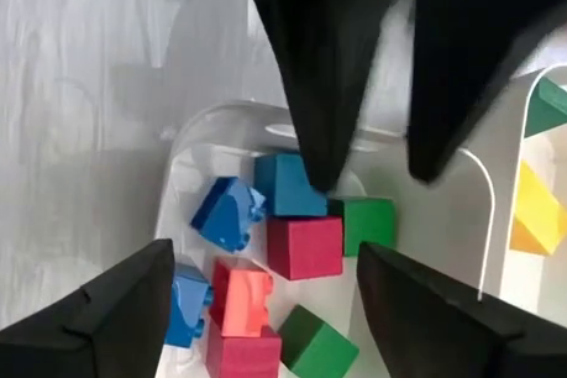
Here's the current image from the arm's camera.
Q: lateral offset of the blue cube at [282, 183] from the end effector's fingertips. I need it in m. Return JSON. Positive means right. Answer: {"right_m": 0.015}
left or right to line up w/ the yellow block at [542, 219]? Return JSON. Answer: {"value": "right"}
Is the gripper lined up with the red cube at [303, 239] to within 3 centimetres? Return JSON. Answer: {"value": false}
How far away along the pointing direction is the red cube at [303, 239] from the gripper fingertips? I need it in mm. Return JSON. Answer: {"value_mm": 82}
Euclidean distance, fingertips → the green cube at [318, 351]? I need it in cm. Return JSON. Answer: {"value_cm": 12.2}
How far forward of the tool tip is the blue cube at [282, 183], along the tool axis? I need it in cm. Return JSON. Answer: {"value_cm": 9.4}
